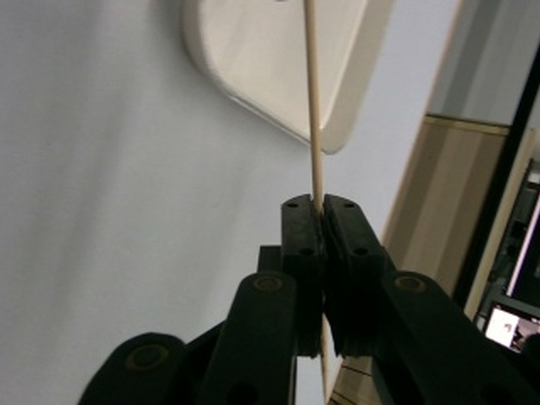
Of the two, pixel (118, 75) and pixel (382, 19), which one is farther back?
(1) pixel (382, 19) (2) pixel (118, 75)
1
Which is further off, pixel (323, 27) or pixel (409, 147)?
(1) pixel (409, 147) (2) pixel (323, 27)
1
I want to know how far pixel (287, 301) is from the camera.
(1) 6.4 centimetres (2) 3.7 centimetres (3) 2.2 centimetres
1
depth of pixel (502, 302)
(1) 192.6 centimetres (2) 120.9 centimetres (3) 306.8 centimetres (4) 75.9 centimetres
1
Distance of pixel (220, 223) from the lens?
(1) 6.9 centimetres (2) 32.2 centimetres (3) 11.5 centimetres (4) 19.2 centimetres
4
